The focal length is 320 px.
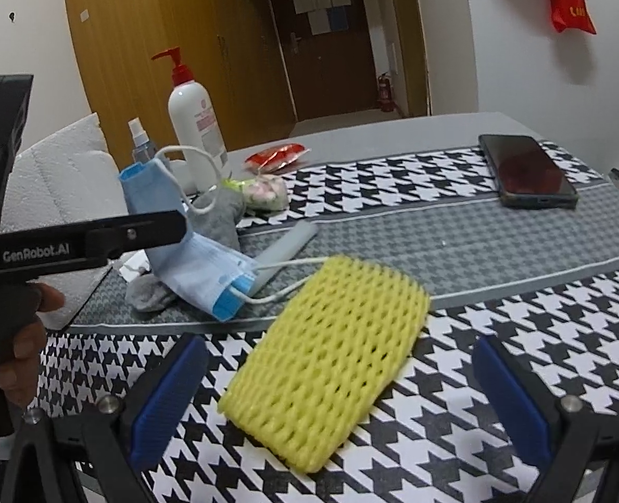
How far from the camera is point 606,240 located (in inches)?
6.51

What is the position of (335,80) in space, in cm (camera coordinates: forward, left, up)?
(338.6, -26.8, 201.3)

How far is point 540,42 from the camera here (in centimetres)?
82.9

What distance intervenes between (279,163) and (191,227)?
0.565 feet

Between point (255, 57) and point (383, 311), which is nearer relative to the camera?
point (383, 311)

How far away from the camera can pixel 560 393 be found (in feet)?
0.35

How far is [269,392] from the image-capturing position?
0.393 ft

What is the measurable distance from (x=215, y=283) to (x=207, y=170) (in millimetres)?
245

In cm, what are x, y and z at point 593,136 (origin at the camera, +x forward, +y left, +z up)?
(100.7, -136.5, 55.8)

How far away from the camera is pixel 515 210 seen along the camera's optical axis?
224mm

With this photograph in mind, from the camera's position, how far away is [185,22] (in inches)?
48.33

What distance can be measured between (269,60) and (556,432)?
11.025 feet

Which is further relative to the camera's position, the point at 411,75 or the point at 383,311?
the point at 411,75

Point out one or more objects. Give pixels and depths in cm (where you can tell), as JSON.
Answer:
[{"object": "yellow foam net sleeve", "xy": [333, 359]}, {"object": "mask", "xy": [192, 254], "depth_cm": 22.5}]

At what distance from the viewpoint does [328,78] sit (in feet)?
11.08

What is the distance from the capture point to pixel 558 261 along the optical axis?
0.17 m

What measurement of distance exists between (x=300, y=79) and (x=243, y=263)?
149.69 inches

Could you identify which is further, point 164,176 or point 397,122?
point 397,122
